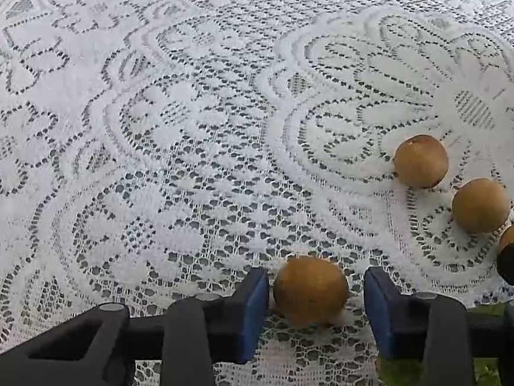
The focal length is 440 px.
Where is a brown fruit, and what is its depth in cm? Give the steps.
Position in the image: (421, 160)
Edge pixels: (421, 134), (421, 187)
Apparent span = 187 - 134 = 53 px
True span: about 2.5 cm
Depth = focal length * true span / apparent span = 440 * 2.5 / 53 = 20.8 cm
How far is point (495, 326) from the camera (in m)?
0.090
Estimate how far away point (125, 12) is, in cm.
27.8
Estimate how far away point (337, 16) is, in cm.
31.8
